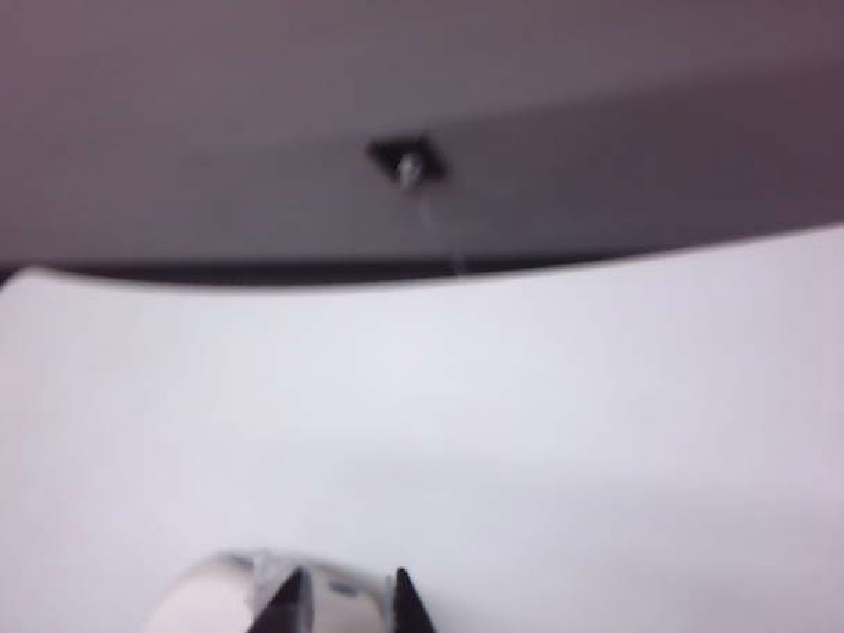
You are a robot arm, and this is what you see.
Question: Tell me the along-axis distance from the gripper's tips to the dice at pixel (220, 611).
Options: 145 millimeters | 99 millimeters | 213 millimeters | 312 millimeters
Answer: 99 millimeters

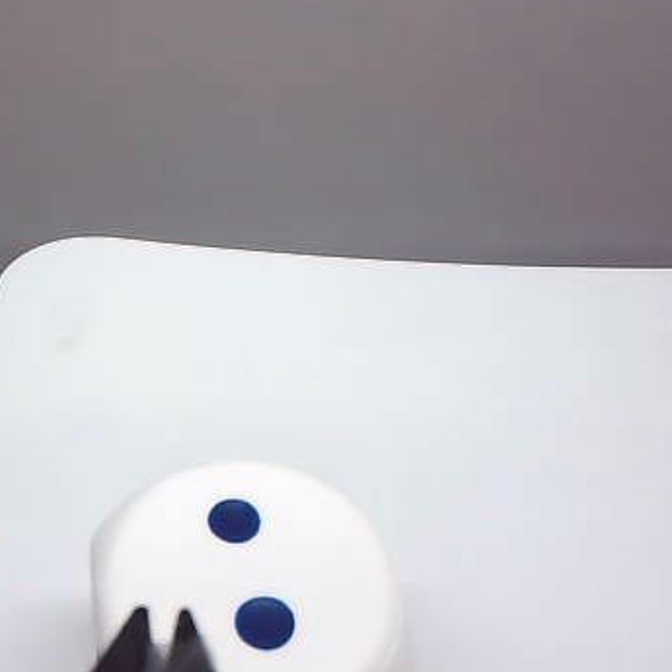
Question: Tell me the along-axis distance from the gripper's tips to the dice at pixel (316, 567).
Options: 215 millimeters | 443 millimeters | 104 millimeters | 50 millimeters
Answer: 104 millimeters

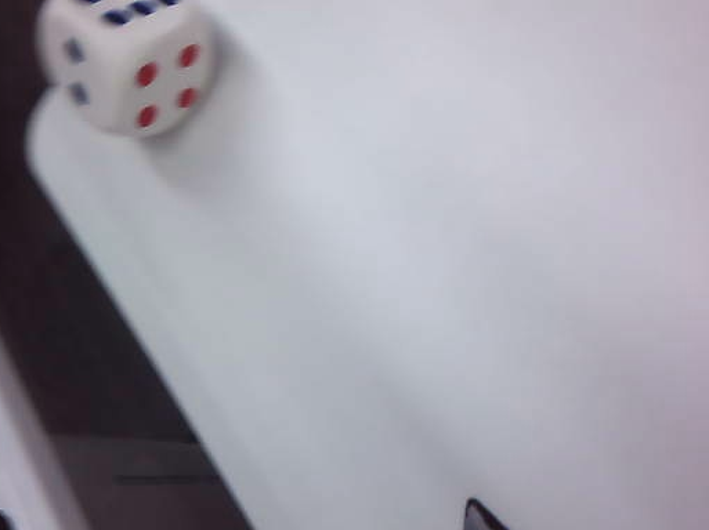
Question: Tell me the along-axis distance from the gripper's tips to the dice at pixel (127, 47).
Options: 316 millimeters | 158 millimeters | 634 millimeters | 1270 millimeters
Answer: 316 millimeters

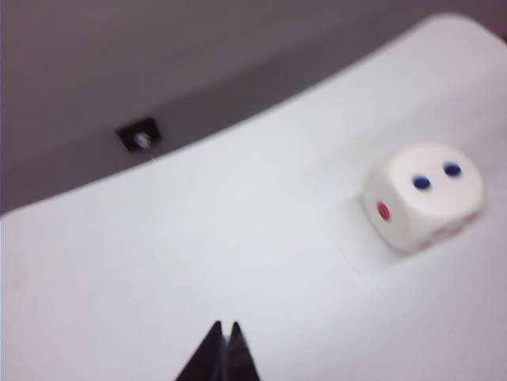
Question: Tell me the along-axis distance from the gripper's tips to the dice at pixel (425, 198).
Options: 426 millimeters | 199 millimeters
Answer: 199 millimeters

